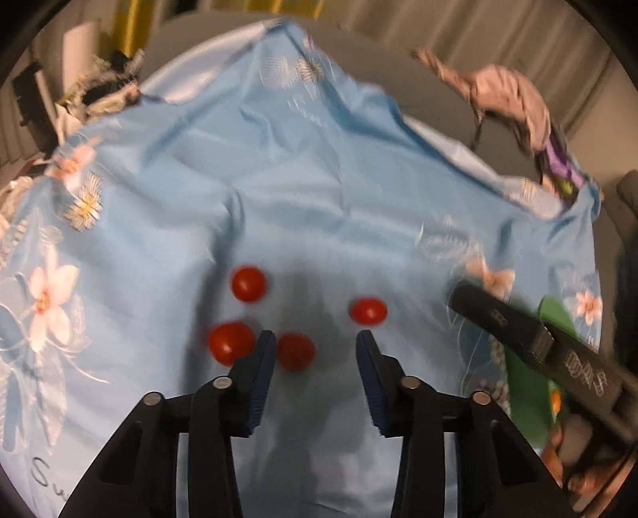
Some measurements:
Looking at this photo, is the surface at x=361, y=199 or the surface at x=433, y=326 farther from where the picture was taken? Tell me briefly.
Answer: the surface at x=361, y=199
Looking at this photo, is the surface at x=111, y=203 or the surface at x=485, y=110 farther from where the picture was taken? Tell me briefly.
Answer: the surface at x=485, y=110
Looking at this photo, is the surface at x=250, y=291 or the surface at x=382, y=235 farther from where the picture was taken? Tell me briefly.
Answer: the surface at x=382, y=235
